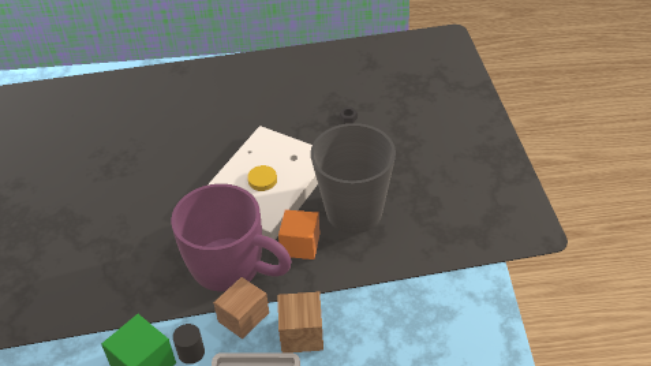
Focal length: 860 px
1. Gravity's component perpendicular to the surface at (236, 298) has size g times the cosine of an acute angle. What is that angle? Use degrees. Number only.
0
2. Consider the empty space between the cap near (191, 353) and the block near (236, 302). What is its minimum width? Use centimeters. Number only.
2.3
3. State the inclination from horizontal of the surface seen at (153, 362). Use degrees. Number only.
89
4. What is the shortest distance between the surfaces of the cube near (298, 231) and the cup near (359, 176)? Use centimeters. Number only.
1.1
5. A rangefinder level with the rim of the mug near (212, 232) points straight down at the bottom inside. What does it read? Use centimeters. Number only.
6.3
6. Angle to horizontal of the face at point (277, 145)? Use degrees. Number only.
0
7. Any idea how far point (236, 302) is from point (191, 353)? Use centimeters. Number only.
5.4
